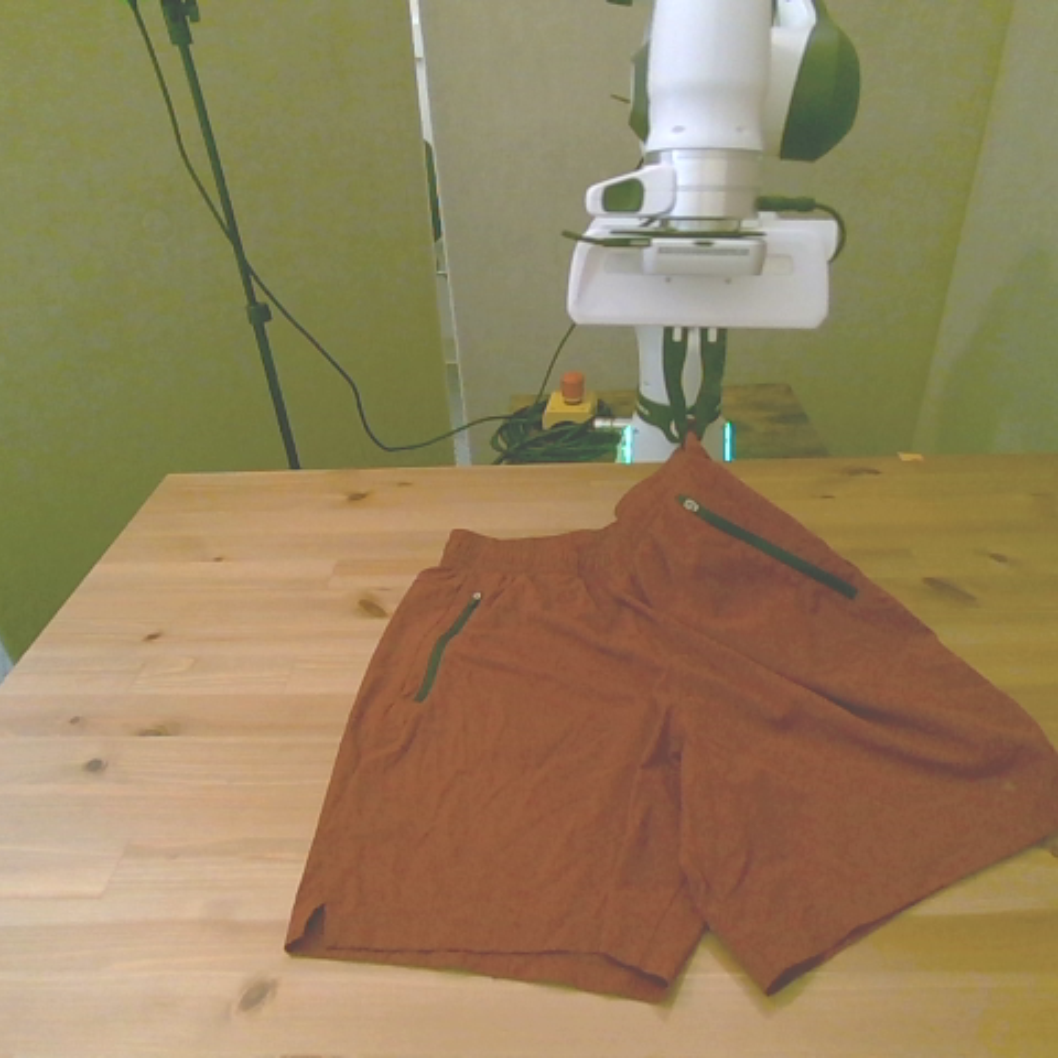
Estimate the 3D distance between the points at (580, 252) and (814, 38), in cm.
24.3
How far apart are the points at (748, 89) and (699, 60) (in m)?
0.040
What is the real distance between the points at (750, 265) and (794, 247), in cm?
3.4
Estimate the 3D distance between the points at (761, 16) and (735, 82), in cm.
4.6
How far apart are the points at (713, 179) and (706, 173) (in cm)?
0.7
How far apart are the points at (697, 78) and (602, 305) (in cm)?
16.8
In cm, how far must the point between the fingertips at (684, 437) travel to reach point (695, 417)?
2.4
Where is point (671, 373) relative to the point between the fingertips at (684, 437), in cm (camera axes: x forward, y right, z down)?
-2.8, -1.5, -4.8
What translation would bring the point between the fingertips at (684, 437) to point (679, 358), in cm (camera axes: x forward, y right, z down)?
-3.3, -0.9, -6.0
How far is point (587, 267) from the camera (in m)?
0.661
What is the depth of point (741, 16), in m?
0.576
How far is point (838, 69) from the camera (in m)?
0.650
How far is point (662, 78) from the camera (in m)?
0.602
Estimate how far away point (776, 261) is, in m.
0.648
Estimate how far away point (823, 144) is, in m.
0.683
